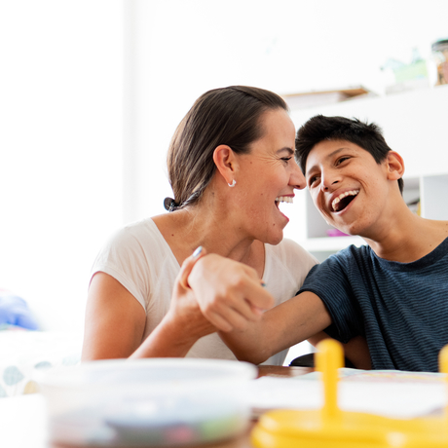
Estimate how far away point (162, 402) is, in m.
0.420
